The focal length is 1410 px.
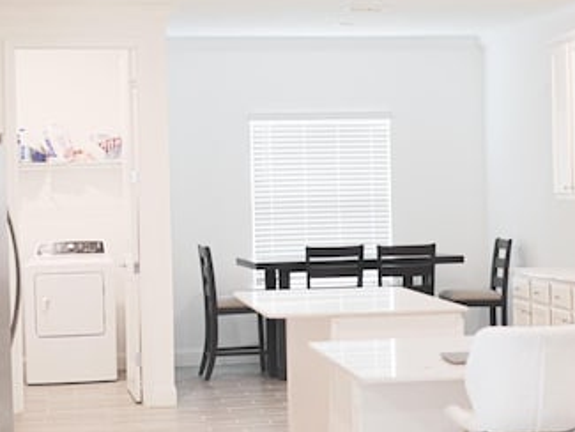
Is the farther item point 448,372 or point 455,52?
point 455,52

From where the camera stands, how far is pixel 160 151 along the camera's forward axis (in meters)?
9.40

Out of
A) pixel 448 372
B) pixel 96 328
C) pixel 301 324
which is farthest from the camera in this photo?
pixel 96 328

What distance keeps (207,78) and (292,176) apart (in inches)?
41.0

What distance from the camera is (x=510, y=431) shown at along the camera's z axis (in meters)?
4.11

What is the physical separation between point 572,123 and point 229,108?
3.49 meters

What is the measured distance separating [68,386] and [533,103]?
3.99 metres

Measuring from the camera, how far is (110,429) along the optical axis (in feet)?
28.1

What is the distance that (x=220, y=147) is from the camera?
1127 cm

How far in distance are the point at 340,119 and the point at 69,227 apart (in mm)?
2337

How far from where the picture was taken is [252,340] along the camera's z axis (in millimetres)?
11139

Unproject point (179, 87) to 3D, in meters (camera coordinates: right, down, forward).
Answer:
(-0.85, -1.02, 11.21)

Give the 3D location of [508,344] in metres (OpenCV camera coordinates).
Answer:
(0.64, 0.37, 4.04)

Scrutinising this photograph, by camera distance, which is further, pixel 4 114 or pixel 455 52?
pixel 455 52

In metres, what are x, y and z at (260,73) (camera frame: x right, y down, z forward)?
(-0.21, -1.14, 11.31)

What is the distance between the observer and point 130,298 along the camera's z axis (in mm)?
9958

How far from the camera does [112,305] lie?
34.4ft

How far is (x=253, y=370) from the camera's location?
10.7 m

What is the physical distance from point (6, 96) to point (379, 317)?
377 cm

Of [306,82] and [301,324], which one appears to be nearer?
[301,324]

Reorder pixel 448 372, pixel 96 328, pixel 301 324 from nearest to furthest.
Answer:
pixel 448 372, pixel 301 324, pixel 96 328

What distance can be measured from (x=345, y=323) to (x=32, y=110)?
5383 millimetres

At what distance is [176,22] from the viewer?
10141 mm
